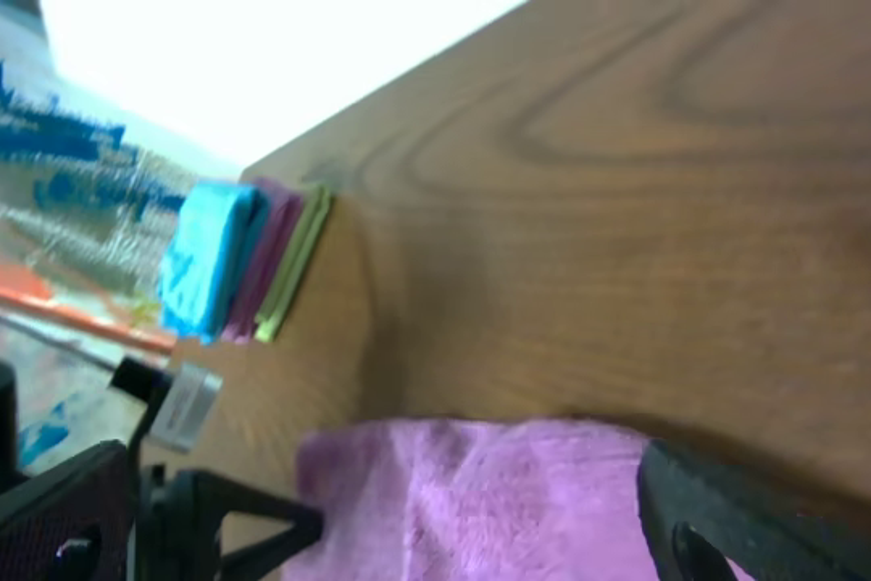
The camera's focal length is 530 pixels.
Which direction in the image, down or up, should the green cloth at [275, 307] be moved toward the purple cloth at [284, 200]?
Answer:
Up
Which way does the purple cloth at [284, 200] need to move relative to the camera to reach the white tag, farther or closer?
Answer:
Closer
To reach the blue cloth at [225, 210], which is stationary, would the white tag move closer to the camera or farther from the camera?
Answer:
Farther
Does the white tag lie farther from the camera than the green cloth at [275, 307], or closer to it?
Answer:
Closer
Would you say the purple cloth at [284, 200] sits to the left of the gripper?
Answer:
Yep
